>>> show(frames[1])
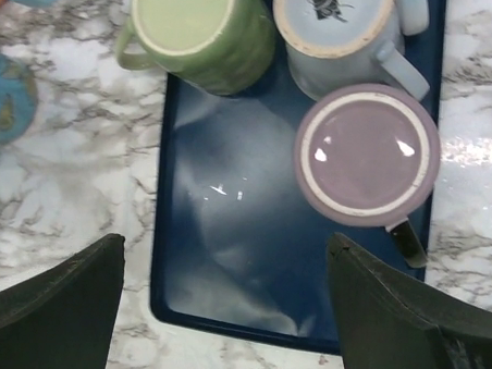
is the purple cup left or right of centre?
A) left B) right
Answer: B
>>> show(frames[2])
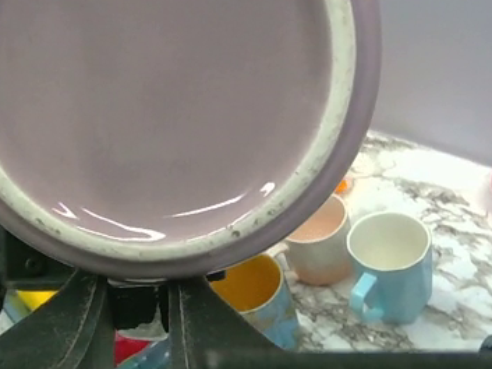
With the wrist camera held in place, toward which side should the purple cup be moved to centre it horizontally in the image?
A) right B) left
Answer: A
